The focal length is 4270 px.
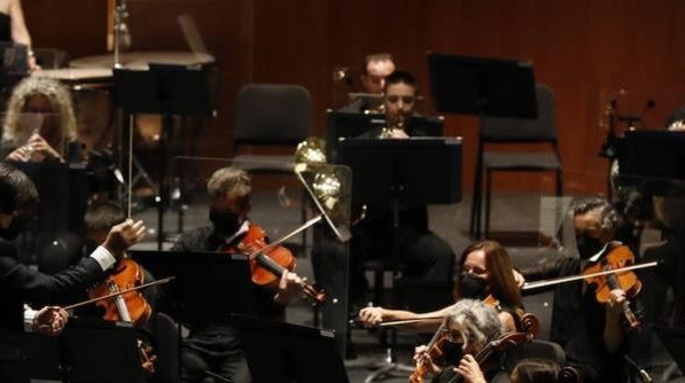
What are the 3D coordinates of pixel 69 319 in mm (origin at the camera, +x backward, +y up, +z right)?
(-14378, -431, -920)

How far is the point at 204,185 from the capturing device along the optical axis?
20.8 metres

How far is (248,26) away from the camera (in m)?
24.4

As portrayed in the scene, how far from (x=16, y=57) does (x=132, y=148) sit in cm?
92

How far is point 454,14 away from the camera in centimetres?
2788

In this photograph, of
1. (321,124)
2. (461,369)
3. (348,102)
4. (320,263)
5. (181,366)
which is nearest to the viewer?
(461,369)

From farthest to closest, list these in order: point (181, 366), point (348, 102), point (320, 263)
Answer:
point (348, 102)
point (320, 263)
point (181, 366)

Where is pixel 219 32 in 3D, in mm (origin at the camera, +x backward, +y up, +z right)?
(-24481, 910, -703)

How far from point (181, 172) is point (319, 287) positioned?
2524 mm

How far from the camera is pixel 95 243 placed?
18009mm

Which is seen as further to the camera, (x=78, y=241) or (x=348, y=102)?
(x=348, y=102)

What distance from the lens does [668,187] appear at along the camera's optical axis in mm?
17976

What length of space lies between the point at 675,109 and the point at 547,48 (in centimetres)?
583

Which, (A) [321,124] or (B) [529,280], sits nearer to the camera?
(B) [529,280]

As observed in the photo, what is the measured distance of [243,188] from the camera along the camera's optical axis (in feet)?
54.4

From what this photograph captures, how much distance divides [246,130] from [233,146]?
0.70 meters

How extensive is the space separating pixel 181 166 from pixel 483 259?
5823 millimetres

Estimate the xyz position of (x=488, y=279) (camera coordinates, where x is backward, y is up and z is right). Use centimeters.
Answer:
(-1508, -31, 51)

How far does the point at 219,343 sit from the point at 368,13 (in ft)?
38.2

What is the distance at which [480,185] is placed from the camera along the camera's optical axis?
918 inches

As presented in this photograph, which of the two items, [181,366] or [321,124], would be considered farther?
[321,124]

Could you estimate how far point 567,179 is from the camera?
24292 mm

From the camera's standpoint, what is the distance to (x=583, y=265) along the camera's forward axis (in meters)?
16.6
